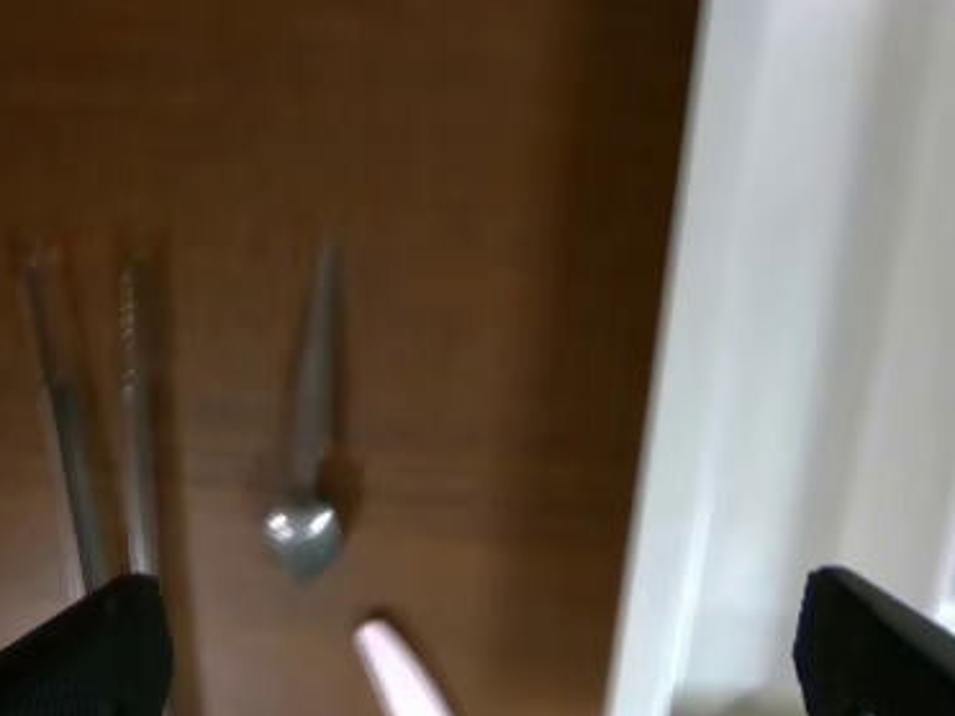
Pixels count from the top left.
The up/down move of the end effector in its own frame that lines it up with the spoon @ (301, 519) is 133 mm down.
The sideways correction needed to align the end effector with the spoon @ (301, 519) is 71 mm to the left.
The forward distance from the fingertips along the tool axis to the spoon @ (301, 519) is 177 mm.
